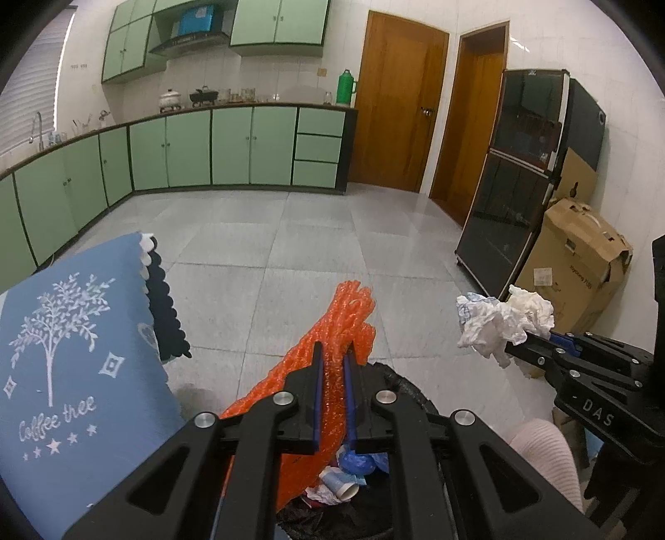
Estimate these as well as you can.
**Question:** Find the depth of the spot at pixel column 217, row 283. Tell me briefly.
**Answer:** About 1.02 m.

**Question:** Pick the farther one: the spot at pixel column 223, row 150 or the spot at pixel column 467, row 400. Tell me briefly.
**Answer:** It would be the spot at pixel column 223, row 150.

**Question:** Tell me which of the spot at pixel column 451, row 207 and the spot at pixel column 365, row 241 is more distant from the lens. Tell me briefly.
**Answer:** It would be the spot at pixel column 451, row 207.

**Question:** Estimate depth: the spot at pixel column 516, row 239. Tell me briefly.
**Answer:** 0.90 m or so.

**Question:** How far away from the viewer does the spot at pixel column 148, row 130 sit? Tell me briefly.
**Answer:** Roughly 1.50 m.

